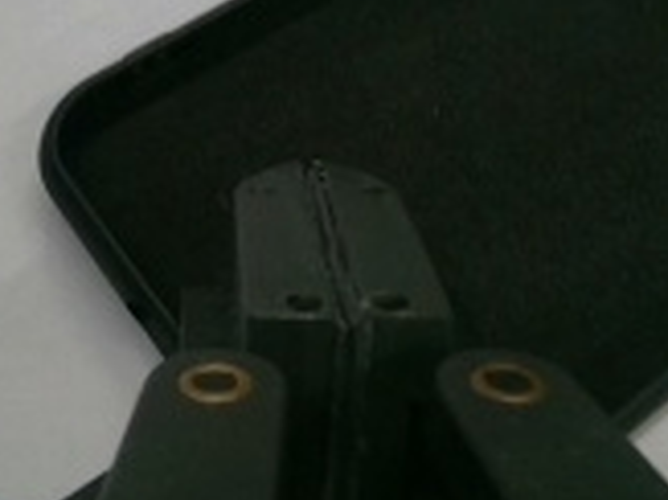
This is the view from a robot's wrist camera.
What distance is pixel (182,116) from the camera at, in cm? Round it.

12

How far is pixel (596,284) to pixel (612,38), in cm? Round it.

5

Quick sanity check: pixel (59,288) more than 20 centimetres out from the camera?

Nope

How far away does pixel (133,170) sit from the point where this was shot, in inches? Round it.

5

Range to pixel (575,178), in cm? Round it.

13

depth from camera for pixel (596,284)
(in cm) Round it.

12

